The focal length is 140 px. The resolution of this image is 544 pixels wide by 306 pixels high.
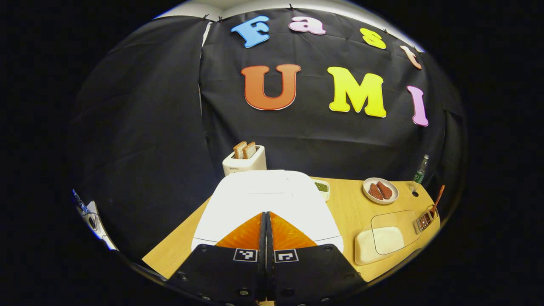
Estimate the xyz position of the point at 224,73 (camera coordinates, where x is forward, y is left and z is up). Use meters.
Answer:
(0.578, 0.256, 0.507)

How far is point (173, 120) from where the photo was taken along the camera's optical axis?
52.1 centimetres

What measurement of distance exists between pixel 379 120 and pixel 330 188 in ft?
1.528

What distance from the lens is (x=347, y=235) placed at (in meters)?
0.276

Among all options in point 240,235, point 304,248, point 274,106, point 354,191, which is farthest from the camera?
point 274,106

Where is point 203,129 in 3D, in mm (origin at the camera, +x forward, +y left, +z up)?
(692, 387, 169)

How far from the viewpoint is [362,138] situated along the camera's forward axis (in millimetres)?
566

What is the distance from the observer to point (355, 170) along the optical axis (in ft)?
2.064

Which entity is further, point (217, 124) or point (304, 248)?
point (217, 124)

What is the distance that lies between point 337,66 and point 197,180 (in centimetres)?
105.0

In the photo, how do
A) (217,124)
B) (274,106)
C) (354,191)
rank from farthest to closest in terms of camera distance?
(217,124) > (274,106) > (354,191)

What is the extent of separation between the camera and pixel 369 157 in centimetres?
57.8

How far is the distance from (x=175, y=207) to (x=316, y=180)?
30.64 inches

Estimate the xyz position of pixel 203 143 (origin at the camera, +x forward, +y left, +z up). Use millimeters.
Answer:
(710, 391, 80)

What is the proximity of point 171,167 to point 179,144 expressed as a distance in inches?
5.67

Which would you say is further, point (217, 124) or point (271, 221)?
point (217, 124)

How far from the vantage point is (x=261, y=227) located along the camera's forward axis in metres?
0.109

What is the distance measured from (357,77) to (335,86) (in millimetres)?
151

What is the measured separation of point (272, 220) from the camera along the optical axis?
0.124 meters

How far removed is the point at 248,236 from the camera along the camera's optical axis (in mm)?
94

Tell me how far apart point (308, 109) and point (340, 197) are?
46.2cm

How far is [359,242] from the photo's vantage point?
21.9 centimetres

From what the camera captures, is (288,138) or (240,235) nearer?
(240,235)
